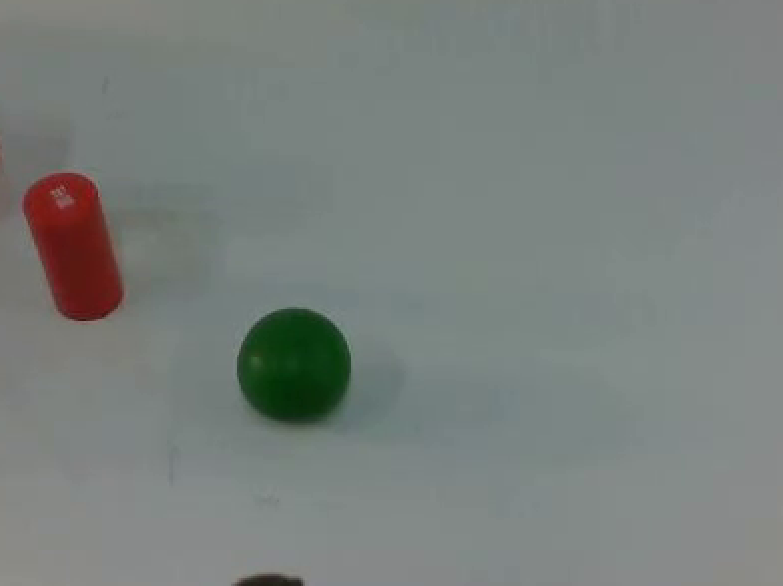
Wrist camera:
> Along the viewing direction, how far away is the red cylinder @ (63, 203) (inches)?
18.5
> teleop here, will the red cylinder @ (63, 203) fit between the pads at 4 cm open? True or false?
true
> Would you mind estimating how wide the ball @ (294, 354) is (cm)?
4.3
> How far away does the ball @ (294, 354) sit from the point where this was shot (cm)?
45.8
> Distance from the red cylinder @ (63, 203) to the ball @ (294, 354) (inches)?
4.2
